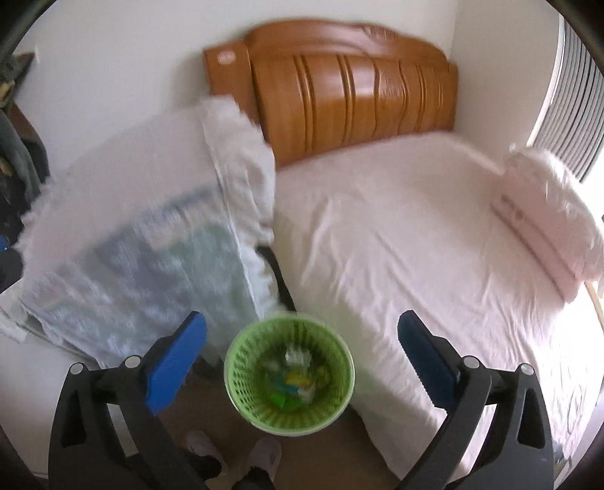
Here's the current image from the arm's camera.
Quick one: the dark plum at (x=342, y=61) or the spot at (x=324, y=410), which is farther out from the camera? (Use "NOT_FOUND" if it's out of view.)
NOT_FOUND
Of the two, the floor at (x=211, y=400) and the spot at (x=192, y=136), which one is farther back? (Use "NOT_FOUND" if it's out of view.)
the floor at (x=211, y=400)
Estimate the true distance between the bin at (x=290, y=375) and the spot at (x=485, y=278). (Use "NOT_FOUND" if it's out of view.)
69.7 cm
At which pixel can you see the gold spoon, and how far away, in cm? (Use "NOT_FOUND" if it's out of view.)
NOT_FOUND
